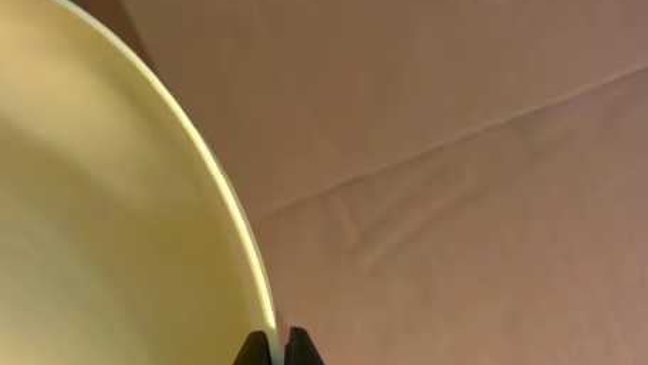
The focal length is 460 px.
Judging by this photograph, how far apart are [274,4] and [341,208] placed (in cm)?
22.3

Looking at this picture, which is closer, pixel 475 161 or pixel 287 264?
pixel 475 161

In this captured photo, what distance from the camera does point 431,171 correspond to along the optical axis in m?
0.458

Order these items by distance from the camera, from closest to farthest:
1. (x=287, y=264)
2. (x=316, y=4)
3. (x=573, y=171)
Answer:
1. (x=573, y=171)
2. (x=316, y=4)
3. (x=287, y=264)

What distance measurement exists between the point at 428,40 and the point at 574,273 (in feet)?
0.796

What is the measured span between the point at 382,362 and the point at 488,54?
1.174 ft

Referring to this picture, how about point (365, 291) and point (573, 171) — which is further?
point (365, 291)

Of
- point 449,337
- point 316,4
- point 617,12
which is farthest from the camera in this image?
point 449,337

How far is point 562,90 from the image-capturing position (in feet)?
1.290

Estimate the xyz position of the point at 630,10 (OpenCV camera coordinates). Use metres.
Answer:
(0.218, -0.123, 0.362)

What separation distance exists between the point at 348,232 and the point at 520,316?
0.610 feet

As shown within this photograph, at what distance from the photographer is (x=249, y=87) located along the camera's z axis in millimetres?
515

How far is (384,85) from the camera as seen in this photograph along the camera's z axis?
17.75 inches

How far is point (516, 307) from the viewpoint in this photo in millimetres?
462

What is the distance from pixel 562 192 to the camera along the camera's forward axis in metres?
0.415

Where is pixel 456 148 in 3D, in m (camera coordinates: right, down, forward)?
(0.120, -0.031, 0.441)

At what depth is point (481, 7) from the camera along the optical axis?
0.399 metres

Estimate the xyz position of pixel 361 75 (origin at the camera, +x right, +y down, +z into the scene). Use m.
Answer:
(0.035, -0.102, 0.457)

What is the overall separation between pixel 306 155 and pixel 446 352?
263 mm

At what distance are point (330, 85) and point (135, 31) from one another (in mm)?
271

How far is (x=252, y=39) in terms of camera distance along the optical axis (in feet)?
1.621

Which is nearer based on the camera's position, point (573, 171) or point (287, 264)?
point (573, 171)

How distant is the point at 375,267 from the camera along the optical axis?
51.6cm
